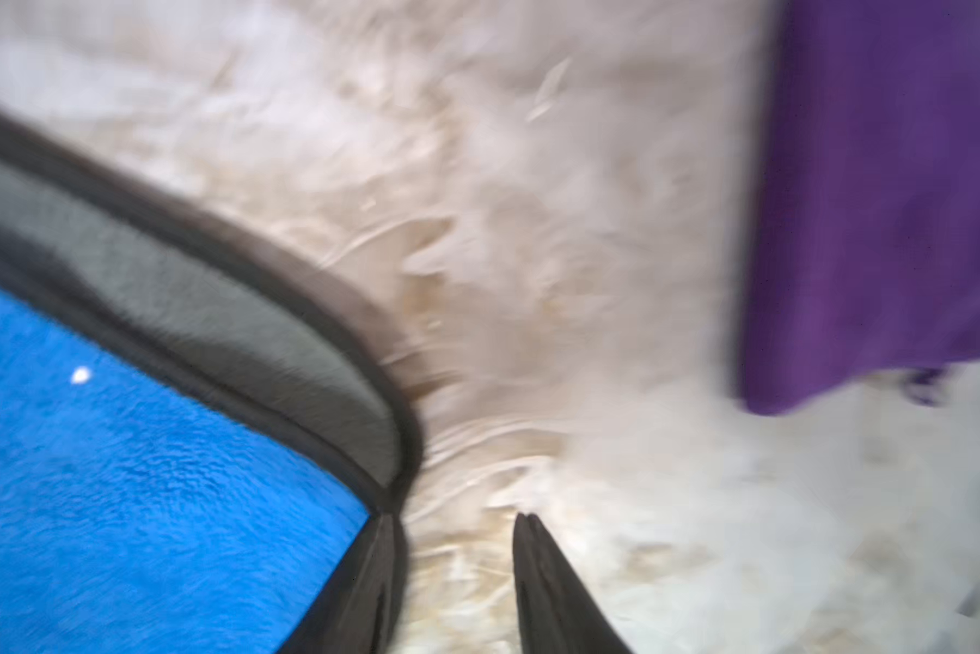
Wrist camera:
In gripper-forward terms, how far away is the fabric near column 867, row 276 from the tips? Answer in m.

0.084m.

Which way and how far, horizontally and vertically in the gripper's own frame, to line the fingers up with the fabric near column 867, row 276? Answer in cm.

17.2cm right, 3.6cm up.

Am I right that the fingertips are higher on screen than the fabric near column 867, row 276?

No.

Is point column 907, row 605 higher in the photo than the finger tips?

No.

